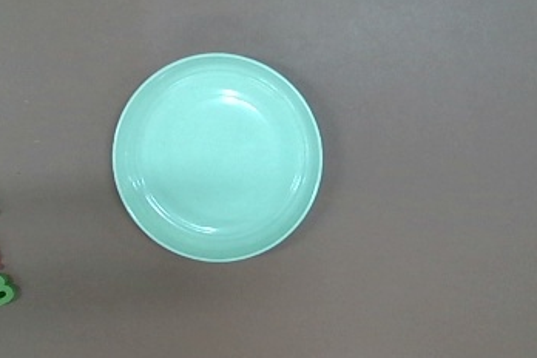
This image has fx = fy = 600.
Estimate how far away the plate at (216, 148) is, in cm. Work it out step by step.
True size ~ 19.7 cm
Opposite edges: (113, 158), (321, 158)
Apparent size = 321 - 113 = 208 px
Depth = focal length * true size / apparent size = 600 * 19.7 / 208 = 56.8 cm
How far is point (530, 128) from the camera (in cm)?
58.3
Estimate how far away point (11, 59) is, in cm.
57.5
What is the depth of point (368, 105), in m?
0.580
